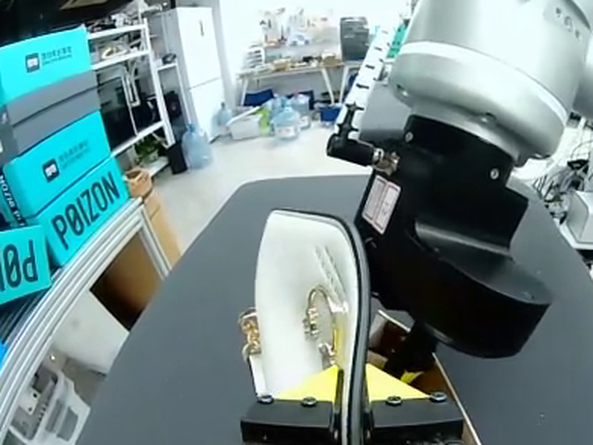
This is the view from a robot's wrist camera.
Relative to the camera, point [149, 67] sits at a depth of 325.2 centimeters.
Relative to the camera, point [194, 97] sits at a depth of 389.2 centimeters.
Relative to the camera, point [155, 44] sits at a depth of 334.5 centimeters.
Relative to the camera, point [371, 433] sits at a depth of 7.1 centimeters.
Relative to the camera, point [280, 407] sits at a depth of 8.2 centimeters.
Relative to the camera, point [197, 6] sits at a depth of 382.2 centimeters.
